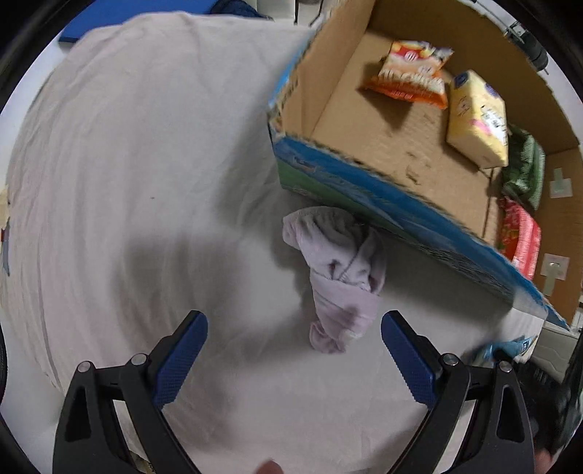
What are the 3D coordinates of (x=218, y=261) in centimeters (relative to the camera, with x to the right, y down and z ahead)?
(-5.6, 1.2, 16.0)

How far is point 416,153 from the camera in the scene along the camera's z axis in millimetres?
159

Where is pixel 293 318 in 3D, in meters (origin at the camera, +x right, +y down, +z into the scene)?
(0.000, 0.055, 0.162)

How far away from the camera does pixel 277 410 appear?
16.3 cm

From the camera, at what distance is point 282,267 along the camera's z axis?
16.2 centimetres

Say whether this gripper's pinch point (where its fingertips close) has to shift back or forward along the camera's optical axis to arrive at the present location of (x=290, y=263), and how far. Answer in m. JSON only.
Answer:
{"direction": "forward", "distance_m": 0.031}

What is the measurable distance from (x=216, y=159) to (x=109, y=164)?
0.395ft

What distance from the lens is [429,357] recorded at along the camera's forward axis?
65 millimetres

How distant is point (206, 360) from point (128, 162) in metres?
0.19

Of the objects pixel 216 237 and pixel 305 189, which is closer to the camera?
pixel 305 189

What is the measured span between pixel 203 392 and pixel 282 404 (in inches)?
2.87

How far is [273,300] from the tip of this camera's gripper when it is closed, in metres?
0.04

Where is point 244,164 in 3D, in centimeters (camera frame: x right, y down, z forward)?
(-3.7, -6.2, 15.9)

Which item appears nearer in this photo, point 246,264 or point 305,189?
point 305,189

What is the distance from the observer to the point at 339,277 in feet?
0.45

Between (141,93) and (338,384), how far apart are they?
0.34 metres

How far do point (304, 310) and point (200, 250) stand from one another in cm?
9.0

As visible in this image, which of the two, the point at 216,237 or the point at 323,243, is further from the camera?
the point at 216,237

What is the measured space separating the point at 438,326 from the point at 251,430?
0.21m

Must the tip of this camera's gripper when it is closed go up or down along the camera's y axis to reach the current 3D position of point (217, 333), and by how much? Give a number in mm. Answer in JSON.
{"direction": "down", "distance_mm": 34}

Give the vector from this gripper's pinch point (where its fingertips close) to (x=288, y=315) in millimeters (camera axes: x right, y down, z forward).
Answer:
(-3, 18, 32)

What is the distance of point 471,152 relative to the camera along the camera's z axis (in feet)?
0.48

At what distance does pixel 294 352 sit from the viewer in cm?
16.3

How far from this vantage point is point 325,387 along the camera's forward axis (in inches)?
6.47

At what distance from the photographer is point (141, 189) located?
15.5cm
